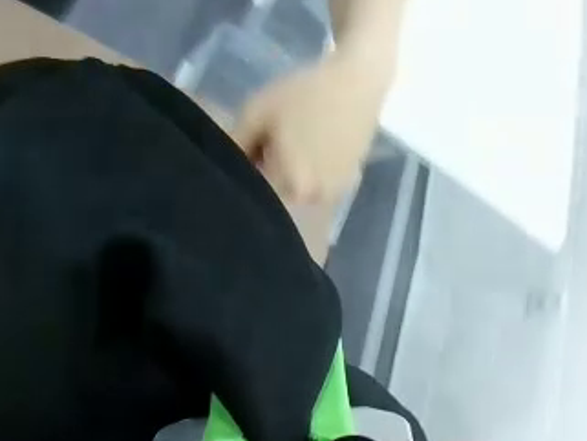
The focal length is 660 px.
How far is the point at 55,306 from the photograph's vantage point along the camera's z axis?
120 mm

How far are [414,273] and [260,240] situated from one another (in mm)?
1899

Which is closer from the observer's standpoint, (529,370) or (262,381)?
(262,381)

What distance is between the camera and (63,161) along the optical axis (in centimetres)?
11.8

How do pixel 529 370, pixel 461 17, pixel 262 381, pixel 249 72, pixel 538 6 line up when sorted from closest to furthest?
1. pixel 262 381
2. pixel 461 17
3. pixel 538 6
4. pixel 529 370
5. pixel 249 72

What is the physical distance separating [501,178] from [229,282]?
946 millimetres

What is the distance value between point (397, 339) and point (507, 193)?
0.987 meters

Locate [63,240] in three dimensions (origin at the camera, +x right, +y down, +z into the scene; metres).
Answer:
(-0.042, 0.004, 0.116)

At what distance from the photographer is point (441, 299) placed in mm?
1865

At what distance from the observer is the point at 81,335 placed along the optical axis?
121mm

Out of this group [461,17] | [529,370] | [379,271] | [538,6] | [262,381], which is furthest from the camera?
[379,271]

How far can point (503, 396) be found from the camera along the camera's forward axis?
5.198 ft

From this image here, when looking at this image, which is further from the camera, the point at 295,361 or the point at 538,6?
the point at 538,6

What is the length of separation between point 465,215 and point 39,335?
187.6cm

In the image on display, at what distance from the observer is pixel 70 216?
0.115 meters

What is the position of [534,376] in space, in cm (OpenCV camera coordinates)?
(59.2, 38.4, 153.9)

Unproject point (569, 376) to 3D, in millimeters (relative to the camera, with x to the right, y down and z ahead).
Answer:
(655, 372, 1467)

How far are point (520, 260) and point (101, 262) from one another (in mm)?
1715

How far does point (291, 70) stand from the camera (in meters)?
1.776

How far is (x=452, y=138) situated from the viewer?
3.051ft

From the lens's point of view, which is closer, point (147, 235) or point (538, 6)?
point (147, 235)

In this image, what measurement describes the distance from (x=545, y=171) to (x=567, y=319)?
0.605 metres

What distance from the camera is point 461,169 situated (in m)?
0.937
